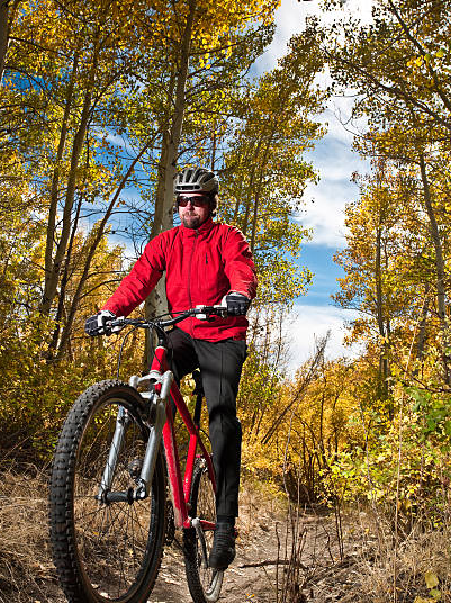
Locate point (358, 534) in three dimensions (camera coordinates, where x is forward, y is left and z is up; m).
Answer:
(5.29, -1.26, -2.21)

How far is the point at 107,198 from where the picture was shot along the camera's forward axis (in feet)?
39.0

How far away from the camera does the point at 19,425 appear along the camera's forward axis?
7.24m

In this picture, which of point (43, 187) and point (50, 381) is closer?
point (50, 381)

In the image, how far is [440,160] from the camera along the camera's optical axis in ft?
47.1

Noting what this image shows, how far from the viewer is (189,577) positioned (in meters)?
3.47

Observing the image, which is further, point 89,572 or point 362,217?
point 362,217

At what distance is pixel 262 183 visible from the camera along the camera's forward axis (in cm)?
1607

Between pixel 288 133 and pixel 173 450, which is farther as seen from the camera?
pixel 288 133

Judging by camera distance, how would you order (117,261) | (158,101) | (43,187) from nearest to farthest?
1. (158,101)
2. (43,187)
3. (117,261)

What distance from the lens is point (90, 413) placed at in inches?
92.0

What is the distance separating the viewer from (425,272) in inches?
543

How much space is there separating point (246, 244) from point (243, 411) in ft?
33.6

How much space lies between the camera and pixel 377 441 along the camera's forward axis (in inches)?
237

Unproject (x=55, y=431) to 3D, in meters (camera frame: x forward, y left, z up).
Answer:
(6.79, 2.08, -1.59)

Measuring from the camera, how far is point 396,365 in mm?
4833

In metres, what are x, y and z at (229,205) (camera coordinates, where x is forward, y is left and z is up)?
(16.82, -0.13, 2.89)

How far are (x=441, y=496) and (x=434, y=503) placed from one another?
3.2 inches

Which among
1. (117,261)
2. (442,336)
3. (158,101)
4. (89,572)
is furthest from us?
(117,261)

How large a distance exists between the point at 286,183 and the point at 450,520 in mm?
13991

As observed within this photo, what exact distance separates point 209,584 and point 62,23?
951 centimetres

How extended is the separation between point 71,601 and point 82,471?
2.62m

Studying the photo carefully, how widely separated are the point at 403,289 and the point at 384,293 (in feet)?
21.0
